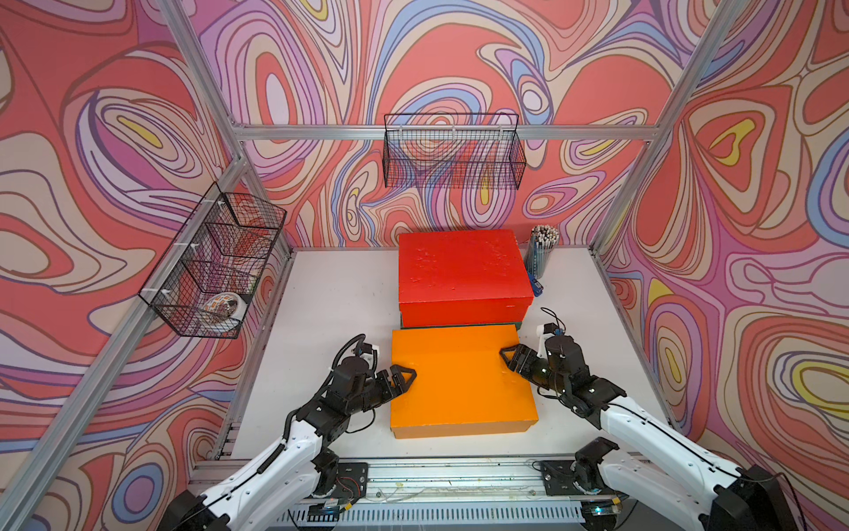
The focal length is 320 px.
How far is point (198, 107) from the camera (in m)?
0.798
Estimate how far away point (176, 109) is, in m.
0.725
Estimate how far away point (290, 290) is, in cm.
111.5
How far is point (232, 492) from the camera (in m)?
0.451
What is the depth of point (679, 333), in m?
0.853
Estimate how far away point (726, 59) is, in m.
0.727
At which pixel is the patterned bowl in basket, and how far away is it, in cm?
(223, 311), 70.9 cm
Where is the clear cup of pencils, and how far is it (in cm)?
(544, 240), 100.1 cm
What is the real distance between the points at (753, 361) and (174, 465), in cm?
124.0
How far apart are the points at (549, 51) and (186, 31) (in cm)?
83.9
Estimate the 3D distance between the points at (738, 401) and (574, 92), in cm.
81.9
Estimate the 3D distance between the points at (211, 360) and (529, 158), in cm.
105.7
